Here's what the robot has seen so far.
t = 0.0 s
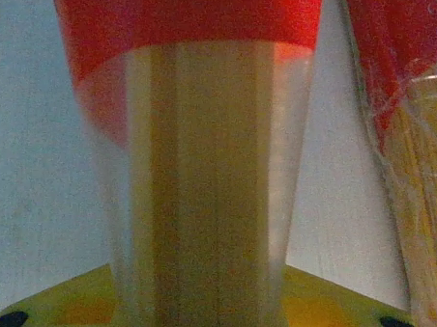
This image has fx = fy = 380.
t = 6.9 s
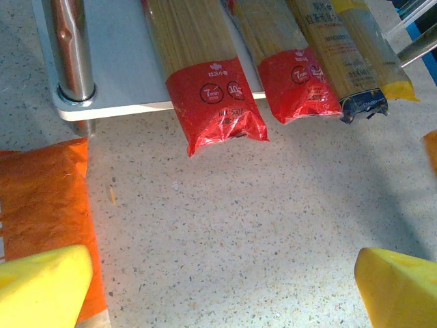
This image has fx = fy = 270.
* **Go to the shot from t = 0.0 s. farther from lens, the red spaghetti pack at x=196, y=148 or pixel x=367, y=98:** Pixel x=367, y=98
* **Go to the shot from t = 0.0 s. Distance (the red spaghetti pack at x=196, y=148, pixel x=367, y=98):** 5.2in
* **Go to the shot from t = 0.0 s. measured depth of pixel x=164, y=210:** 2.0in
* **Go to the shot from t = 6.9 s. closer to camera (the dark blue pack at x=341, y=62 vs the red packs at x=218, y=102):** The red packs
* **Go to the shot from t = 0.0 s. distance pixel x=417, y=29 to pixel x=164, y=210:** 5.8in
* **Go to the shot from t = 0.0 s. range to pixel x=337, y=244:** 6.1in
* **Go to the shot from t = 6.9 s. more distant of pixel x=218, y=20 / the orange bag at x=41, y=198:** Pixel x=218, y=20
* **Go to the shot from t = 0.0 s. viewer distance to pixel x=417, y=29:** 6.0in
